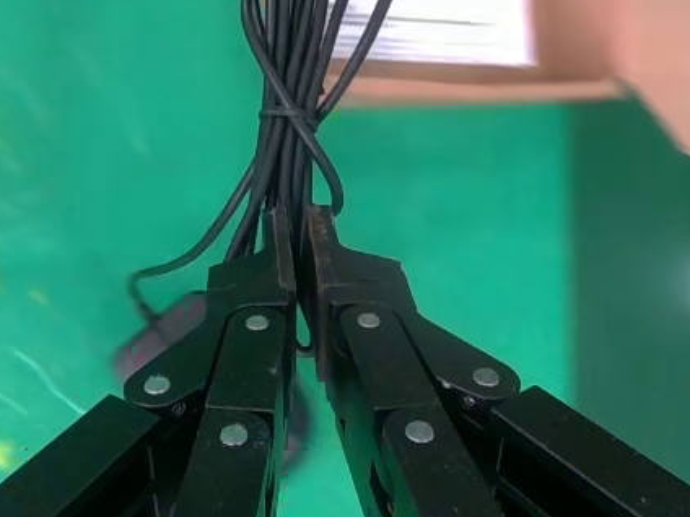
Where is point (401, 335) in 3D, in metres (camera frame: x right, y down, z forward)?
(0.008, 0.012, 0.112)

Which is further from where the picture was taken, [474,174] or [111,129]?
[474,174]

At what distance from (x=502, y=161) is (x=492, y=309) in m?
0.081

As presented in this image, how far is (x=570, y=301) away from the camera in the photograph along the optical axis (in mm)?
430

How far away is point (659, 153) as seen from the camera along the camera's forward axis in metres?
0.458

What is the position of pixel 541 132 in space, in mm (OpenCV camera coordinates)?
(109, -71, 413)

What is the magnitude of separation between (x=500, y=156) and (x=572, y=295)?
0.094 m

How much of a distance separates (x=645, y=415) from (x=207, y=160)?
0.318m

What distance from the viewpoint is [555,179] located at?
1.377ft

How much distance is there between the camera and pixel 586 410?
441mm

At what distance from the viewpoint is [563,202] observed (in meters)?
0.423

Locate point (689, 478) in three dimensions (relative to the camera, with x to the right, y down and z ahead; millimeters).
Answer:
(217, 140, 489)

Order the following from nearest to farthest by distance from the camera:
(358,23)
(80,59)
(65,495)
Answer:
(65,495), (80,59), (358,23)

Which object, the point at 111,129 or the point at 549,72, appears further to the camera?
the point at 549,72

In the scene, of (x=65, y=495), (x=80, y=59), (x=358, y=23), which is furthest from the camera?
(x=358, y=23)

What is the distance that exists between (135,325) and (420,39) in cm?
20.4

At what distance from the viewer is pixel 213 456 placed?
0.086m

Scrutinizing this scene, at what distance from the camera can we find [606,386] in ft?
1.468

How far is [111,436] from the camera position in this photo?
8.8 centimetres

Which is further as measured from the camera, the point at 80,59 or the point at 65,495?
the point at 80,59

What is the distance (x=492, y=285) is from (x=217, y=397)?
321mm

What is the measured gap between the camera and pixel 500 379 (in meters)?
0.105

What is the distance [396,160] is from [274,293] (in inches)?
9.95
